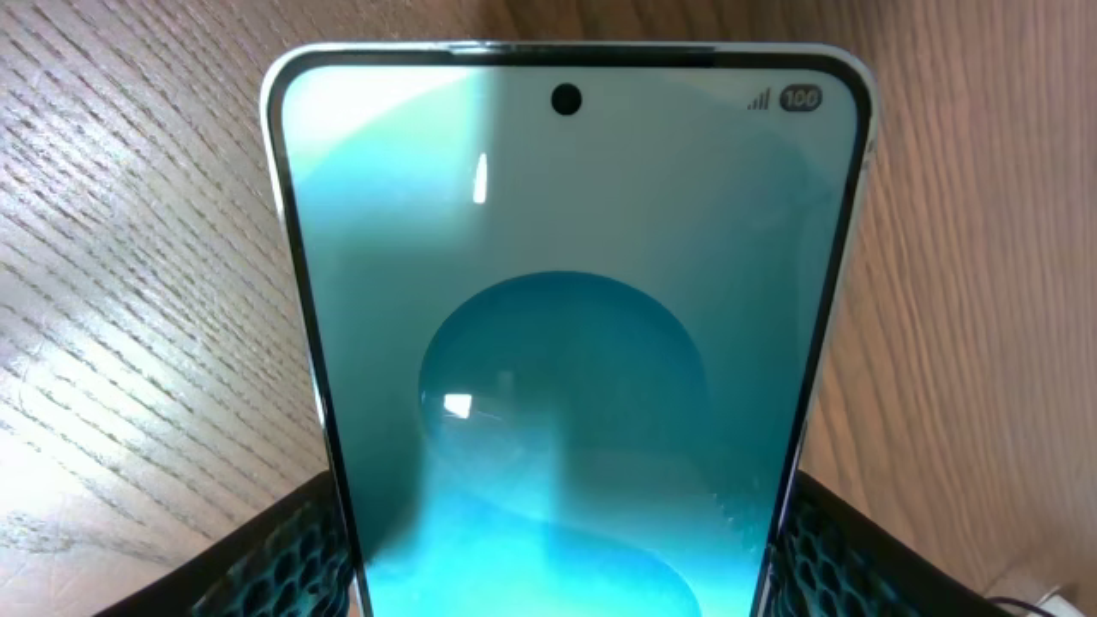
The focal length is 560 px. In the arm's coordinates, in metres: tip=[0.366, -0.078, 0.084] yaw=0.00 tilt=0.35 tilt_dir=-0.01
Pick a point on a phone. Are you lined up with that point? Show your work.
Phone: at (569, 206)
Where the gripper would land: (547, 506)
Offset right in the image ≈ 0.001 m
Offset up in the image ≈ 0.054 m
Image right, in the arm's axes = (cos(yaw), sin(yaw)) = (cos(0.00), sin(0.00)) = (1.000, 0.000)
Image up, in the arm's axes = (-sin(yaw), cos(yaw)) = (0.000, 1.000)
Move = offset right × image right + offset up × image up = 0.001 × (1.000, 0.000) + 0.054 × (0.000, 1.000) = (0.001, 0.054) m
Target = tip + move = (0.366, -0.078) + (0.001, 0.054) = (0.367, -0.024) m
Distance to move = √(0.001² + 0.054²) = 0.054 m
Lined up (within 0.02 m)? 0.054 ≥ 0.02, so no
